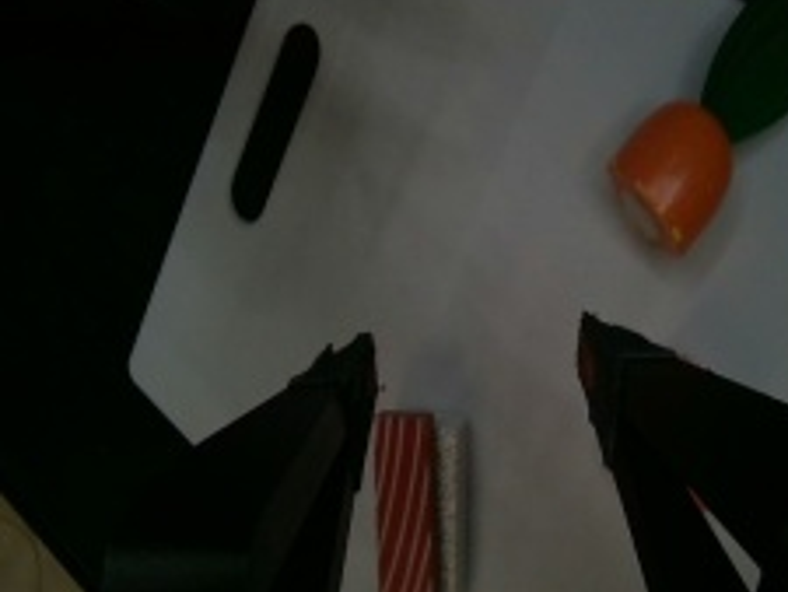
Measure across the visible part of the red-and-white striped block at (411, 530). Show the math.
Actual span ≈ 2.6 cm
Opposite edges: (379, 530), (436, 530)
Apparent span = 436 - 379 = 57 px
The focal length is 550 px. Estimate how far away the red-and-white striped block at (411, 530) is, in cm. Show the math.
Depth = focal length · actual span / apparent span = 550 · 2.6 / 57 = 25.1 cm
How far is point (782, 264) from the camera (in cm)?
21.4
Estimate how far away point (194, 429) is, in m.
0.30
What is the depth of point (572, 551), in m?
0.24
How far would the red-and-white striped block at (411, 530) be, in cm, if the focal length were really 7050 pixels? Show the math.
Depth = focal length · actual span / apparent span = 7050 · 2.6 / 57 = 321.6 cm
